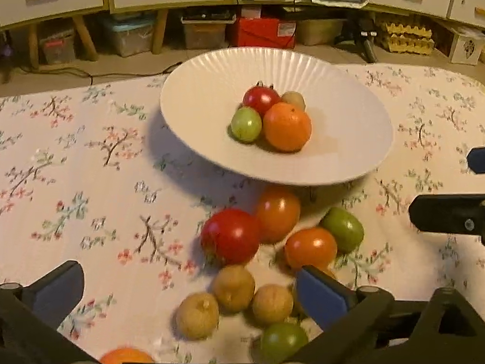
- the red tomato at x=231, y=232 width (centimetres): 4
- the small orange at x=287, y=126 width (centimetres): 4
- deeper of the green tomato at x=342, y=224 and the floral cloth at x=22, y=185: floral cloth
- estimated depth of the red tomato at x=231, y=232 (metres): 0.22
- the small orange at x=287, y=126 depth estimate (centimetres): 28
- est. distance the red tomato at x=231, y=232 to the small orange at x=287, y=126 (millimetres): 114
